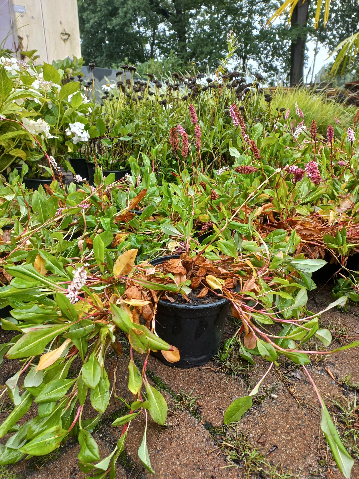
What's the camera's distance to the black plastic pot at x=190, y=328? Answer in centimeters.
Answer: around 89.1 cm
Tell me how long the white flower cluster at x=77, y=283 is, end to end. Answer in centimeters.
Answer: around 6.3 cm
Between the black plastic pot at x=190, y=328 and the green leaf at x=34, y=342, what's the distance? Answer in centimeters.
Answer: around 32.3 cm
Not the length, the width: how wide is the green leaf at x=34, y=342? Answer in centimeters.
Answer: around 4.1 cm
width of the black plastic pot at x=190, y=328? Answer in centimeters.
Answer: around 18.1 cm
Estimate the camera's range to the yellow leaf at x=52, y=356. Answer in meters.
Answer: around 0.713 m
